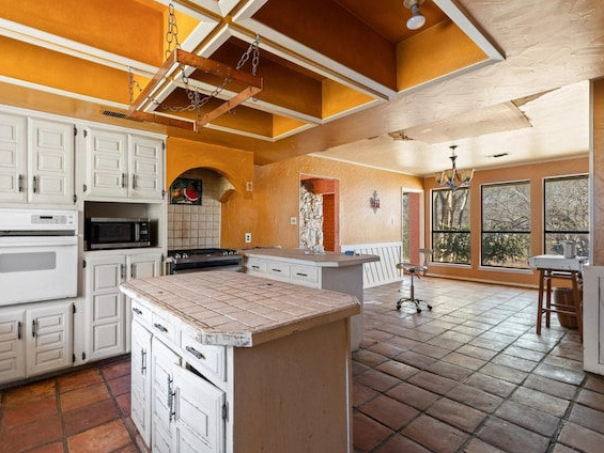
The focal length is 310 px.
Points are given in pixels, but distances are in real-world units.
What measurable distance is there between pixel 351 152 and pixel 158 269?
134 inches

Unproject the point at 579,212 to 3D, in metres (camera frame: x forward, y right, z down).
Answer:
(5.77, 4.91, -0.25)

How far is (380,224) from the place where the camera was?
6.58 meters

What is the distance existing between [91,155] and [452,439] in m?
3.45

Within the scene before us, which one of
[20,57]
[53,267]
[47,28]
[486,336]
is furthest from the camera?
[486,336]

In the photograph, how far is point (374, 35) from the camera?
2039mm

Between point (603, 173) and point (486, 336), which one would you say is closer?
point (603, 173)

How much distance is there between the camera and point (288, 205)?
4.82 metres

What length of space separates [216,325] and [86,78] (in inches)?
86.0

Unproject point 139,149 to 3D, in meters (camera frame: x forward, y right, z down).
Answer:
(2.97, -1.59, -0.76)

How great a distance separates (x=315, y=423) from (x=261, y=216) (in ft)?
11.1

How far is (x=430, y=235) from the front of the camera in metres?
7.64

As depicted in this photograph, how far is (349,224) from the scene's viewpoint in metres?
5.88

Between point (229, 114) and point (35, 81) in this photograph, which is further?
point (229, 114)

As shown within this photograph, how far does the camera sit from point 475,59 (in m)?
1.84

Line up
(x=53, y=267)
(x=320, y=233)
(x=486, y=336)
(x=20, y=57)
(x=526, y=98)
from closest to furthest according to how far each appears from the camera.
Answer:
(x=20, y=57) → (x=53, y=267) → (x=526, y=98) → (x=486, y=336) → (x=320, y=233)

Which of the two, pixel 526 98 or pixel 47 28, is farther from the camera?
pixel 526 98

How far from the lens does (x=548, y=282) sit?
3.75 meters

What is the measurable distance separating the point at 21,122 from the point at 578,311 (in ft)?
18.4

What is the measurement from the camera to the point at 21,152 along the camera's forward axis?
239 cm

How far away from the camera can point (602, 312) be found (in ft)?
8.85

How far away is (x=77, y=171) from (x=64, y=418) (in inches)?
75.8

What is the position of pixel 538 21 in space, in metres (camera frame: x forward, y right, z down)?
(1.53, 1.11, -0.97)
